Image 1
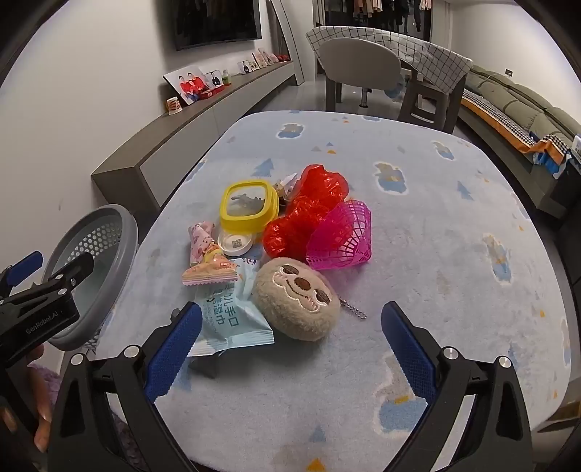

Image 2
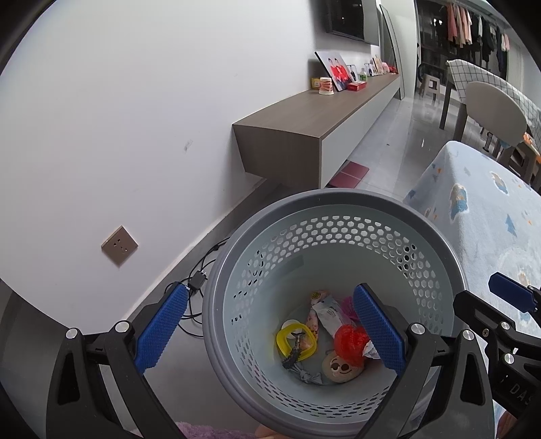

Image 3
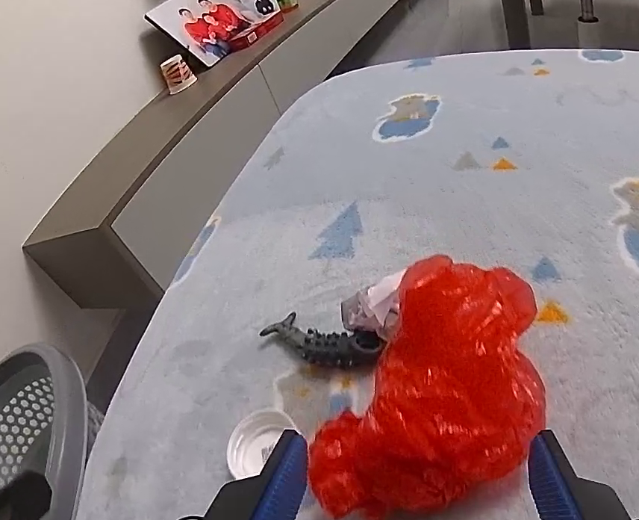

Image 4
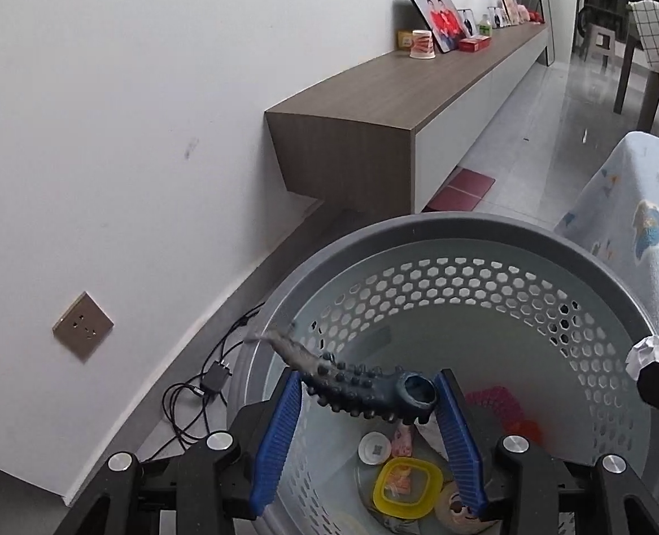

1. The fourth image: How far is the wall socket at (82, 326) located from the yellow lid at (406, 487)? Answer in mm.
A straight line from the wall socket at (82, 326) to the yellow lid at (406, 487) would be 527mm long.
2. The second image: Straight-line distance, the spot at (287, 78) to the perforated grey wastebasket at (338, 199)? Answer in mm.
Going straight from the spot at (287, 78) to the perforated grey wastebasket at (338, 199) covers 779mm.
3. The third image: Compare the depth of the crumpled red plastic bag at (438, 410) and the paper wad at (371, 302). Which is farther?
Of the crumpled red plastic bag at (438, 410) and the paper wad at (371, 302), the camera is farther from the paper wad.
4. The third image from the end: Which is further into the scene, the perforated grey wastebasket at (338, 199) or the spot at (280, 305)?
When the perforated grey wastebasket at (338, 199) and the spot at (280, 305) are compared by camera distance, the farther is the spot at (280, 305).
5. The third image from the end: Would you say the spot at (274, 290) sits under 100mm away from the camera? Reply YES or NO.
NO
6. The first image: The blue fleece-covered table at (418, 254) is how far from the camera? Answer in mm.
From the look of it, the blue fleece-covered table at (418, 254) is 232mm from the camera.
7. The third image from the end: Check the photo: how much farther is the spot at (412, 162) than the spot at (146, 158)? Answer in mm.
From the camera, the spot at (412, 162) is more distant than the spot at (146, 158) by 585mm.
